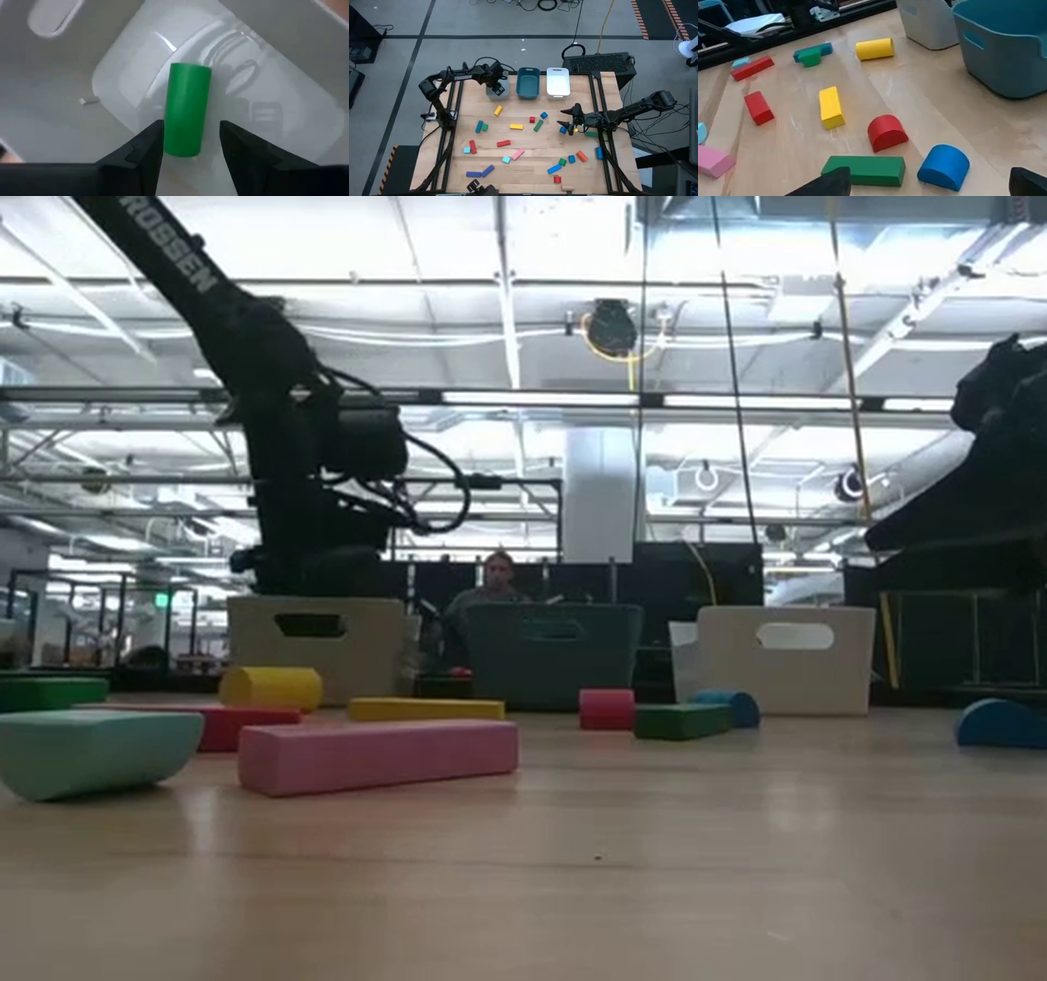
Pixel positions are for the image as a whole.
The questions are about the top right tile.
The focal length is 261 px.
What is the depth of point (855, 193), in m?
0.227
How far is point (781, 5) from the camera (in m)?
0.571
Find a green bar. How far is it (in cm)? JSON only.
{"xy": [865, 169], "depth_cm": 22.9}
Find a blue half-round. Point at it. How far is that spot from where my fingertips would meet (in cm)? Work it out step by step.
Where the fingertips would meet: pixel (930, 175), depth ≈ 10.9 cm
Blue half-round: pixel (943, 166), depth ≈ 20.8 cm
Forward = object depth − fingertip depth = 20.8 − 10.9 = 9.9 cm
Right of the fingertips ≈ 2.0 cm
Down from the fingertips ≈ 0.9 cm
Straight-line distance = √(forward² + right² + down²) = √(9.9² + 2.0² + 0.9²) = 10.1 cm
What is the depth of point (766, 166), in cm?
27.8
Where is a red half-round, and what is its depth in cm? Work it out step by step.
Location: (887, 133)
Edge pixels: (869, 137), (901, 126)
Size in the image = √((901 − 869)² + (137 − 126)²) = 34 px
Real size ≈ 3.5 cm
Depth = focal length × real size / size in the image = 261 × 3.5 / 34 = 26.9 cm
